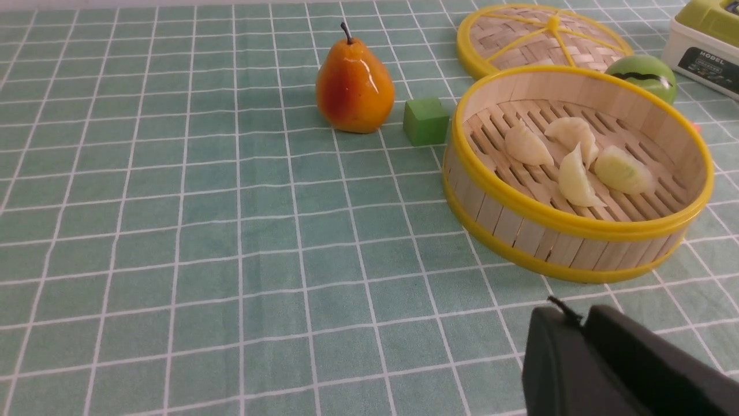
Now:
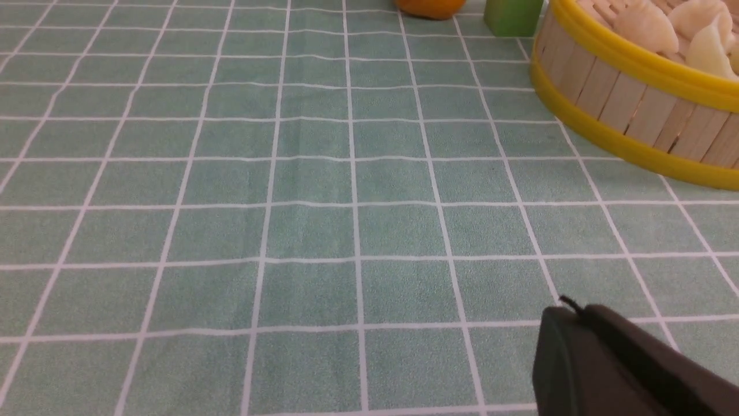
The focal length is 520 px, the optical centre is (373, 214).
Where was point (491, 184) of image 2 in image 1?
[415, 299]
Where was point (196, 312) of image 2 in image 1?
out of view
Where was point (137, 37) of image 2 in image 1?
[108, 180]
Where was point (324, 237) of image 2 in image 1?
[288, 369]
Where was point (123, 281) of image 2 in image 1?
out of view
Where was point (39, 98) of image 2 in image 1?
[35, 259]
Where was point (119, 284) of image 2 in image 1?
out of view
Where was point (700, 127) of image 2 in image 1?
[564, 246]
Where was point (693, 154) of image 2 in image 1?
[562, 263]
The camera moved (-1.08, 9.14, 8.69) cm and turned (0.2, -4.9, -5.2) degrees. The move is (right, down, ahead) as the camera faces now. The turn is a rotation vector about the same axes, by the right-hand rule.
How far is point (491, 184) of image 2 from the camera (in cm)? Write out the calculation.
Match in image 1: (415, 299)
Lens distortion: small
Without the rotation = (415, 299) rotated by (-0.2, 4.9, 5.2) degrees = (452, 307)
Disparity in y = 307 - 184 = 123 px
Pixels from centre = 307 - 214 = 93 px
Depth = (focal length * move down - pixels from centre * move ahead) / disparity = (520 * 9.14 - 93 * 8.69) / 123 = (4752.8 - 808.17) / 123 = 3944.63 / 123 = 32.1 cm
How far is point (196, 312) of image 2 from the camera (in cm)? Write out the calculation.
Match in image 1: out of view, so can't triangulate
Depth by eye ~ 24.1 cm
